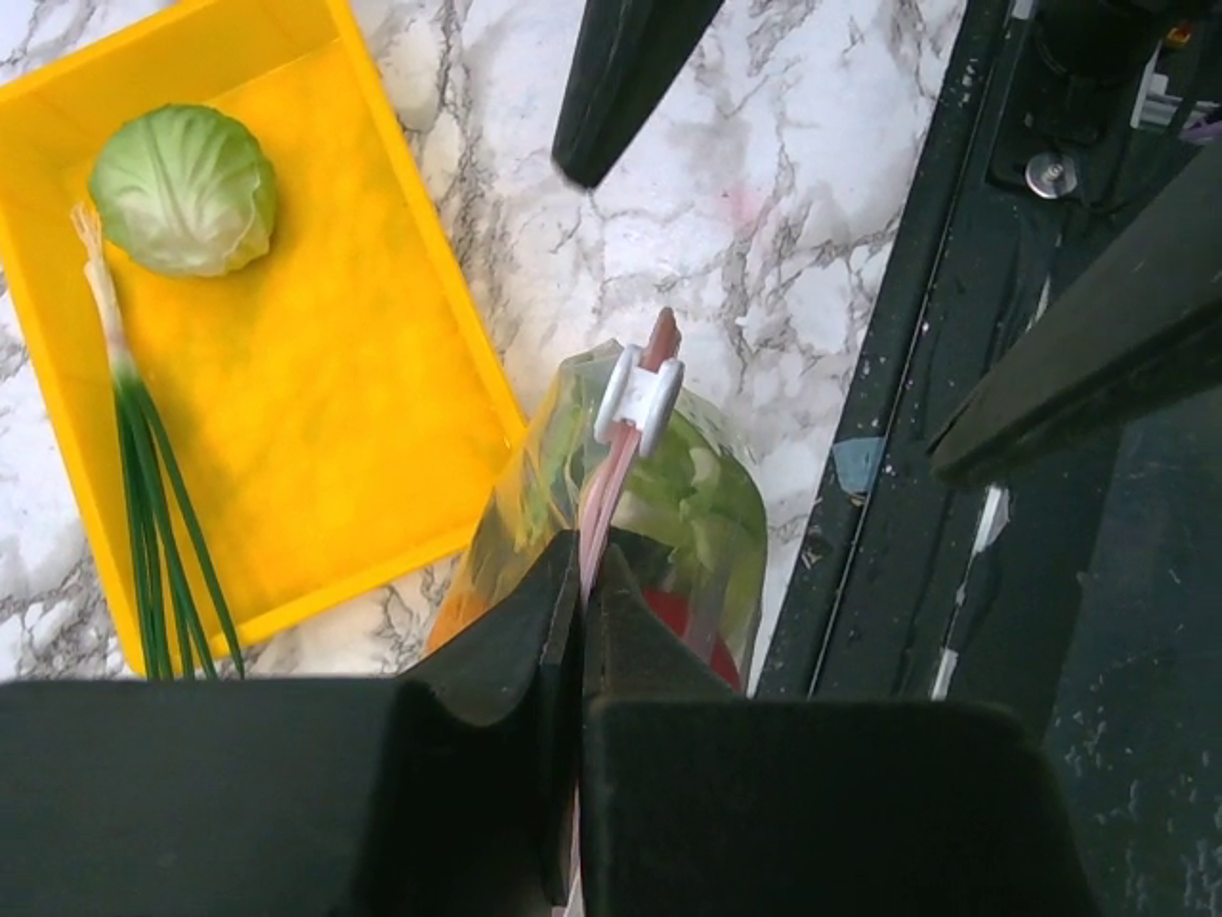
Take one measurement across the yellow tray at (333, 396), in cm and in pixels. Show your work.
Physical size ~ 24.5 cm
Edges: (44, 395), (441, 230)
Size in pixels = sqrt((441 - 44)**2 + (395 - 230)**2) = 430 px
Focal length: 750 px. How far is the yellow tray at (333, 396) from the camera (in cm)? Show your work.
Depth = focal length * physical size / size in pixels = 750 * 24.5 / 430 = 42.7 cm
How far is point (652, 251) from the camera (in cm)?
46.4
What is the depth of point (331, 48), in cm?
49.5
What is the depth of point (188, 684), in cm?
3.5
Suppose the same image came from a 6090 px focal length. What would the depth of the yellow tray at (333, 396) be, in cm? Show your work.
Depth = focal length * physical size / size in pixels = 6090 * 24.5 / 430 = 347.0 cm
